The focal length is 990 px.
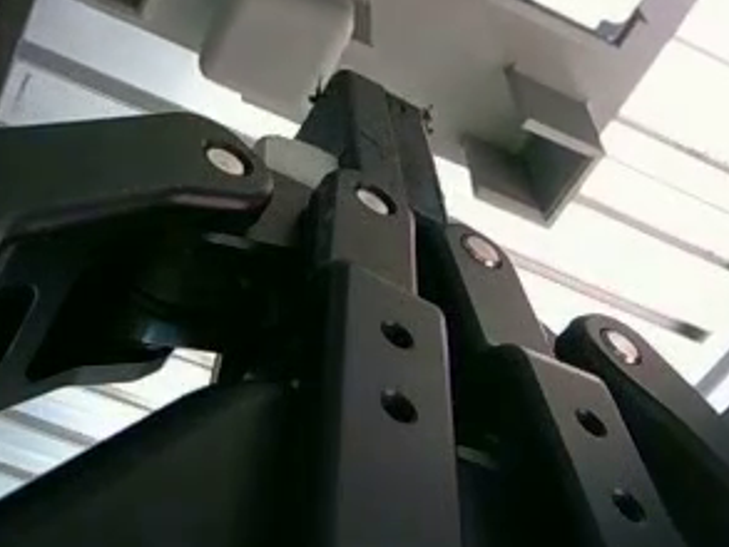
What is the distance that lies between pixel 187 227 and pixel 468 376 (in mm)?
34

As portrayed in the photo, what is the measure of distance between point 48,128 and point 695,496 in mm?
77

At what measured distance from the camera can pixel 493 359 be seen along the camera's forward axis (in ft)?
0.345

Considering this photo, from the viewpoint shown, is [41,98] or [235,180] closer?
[235,180]

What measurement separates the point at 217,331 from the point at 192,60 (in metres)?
0.283

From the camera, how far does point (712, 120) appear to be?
0.396 meters

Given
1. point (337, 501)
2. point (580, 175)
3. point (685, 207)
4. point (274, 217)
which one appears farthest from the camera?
point (685, 207)

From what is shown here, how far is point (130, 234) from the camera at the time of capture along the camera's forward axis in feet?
0.329

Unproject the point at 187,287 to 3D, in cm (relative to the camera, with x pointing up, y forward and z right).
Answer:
(-0.1, 10.8, -1.9)

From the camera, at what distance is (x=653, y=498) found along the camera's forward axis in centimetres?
9.1

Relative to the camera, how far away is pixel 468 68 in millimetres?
373

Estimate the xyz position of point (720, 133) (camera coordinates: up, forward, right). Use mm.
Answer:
(57, 400, 142)

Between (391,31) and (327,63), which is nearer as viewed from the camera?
(327,63)

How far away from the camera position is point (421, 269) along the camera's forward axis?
0.125 meters

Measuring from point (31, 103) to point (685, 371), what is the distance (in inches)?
12.54

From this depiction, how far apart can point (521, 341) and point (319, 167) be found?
3.9 cm

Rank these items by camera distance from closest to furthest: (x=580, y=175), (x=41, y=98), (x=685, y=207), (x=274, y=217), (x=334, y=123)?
(x=274, y=217)
(x=334, y=123)
(x=580, y=175)
(x=41, y=98)
(x=685, y=207)

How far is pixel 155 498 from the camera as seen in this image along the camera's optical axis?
0.073 metres

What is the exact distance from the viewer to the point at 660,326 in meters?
0.461

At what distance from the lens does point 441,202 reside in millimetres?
136

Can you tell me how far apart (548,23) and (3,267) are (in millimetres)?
294

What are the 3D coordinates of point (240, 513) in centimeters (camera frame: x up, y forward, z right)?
(-1.8, 7.6, -1.0)

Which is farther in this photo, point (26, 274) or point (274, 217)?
point (274, 217)
